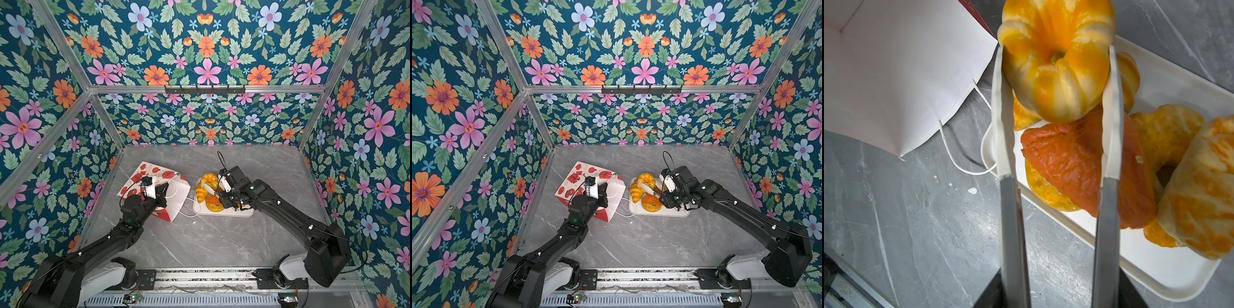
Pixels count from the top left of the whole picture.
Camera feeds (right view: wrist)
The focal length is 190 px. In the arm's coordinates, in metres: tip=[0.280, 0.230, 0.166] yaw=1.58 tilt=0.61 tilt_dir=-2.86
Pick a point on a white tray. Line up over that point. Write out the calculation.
White tray: pixel (1172, 266)
Where the gripper would land: (1078, 222)
Gap right in the image ≈ 0.105 m
Gap up in the image ≈ -0.045 m
Image right, in the arm's axes = (cos(yaw), sin(yaw)) = (cos(1.58), sin(1.58)) = (-0.009, 1.000)
Image up, in the arm's axes = (-sin(yaw), cos(yaw)) = (-1.000, -0.009)
Move = gap right × image right + gap up × image up = 0.105 × (-0.009, 1.000) + (-0.045) × (-1.000, -0.009) = (0.044, 0.105) m
Target = tip + move = (0.280, 0.230) + (0.044, 0.105) = (0.324, 0.335) m
Length of the move = √(0.044² + 0.105²) = 0.114 m
Lined up before moving (within 0.02 m)? 0.114 ≥ 0.02, so no
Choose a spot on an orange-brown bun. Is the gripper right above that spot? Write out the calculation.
Orange-brown bun: pixel (1083, 168)
Where the gripper would land: (1078, 222)
Gap right in the image ≈ 0.011 m
Gap up in the image ≈ 0.055 m
Image right, in the arm's axes = (cos(yaw), sin(yaw)) = (cos(1.58), sin(1.58)) = (-0.009, 1.000)
Image up, in the arm's axes = (-sin(yaw), cos(yaw)) = (-1.000, -0.009)
Move = gap right × image right + gap up × image up = 0.011 × (-0.009, 1.000) + 0.055 × (-1.000, -0.009) = (-0.055, 0.011) m
Target = tip + move = (0.280, 0.230) + (-0.055, 0.011) = (0.225, 0.241) m
Length of the move = √((-0.055)² + 0.011²) = 0.056 m
Lined up (within 0.02 m)? 0.056 ≥ 0.02, so no
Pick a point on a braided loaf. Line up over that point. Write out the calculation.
Braided loaf: pixel (1217, 189)
Where the gripper would land: (1078, 222)
Gap right in the image ≈ 0.108 m
Gap up in the image ≈ 0.038 m
Image right, in the arm's axes = (cos(yaw), sin(yaw)) = (cos(1.58), sin(1.58)) = (-0.009, 1.000)
Image up, in the arm's axes = (-sin(yaw), cos(yaw)) = (-1.000, -0.009)
Move = gap right × image right + gap up × image up = 0.108 × (-0.009, 1.000) + 0.038 × (-1.000, -0.009) = (-0.039, 0.108) m
Target = tip + move = (0.280, 0.230) + (-0.039, 0.108) = (0.241, 0.338) m
Length of the move = √((-0.039)² + 0.108²) = 0.115 m
Lined up before moving (within 0.02 m)? 0.115 ≥ 0.02, so no
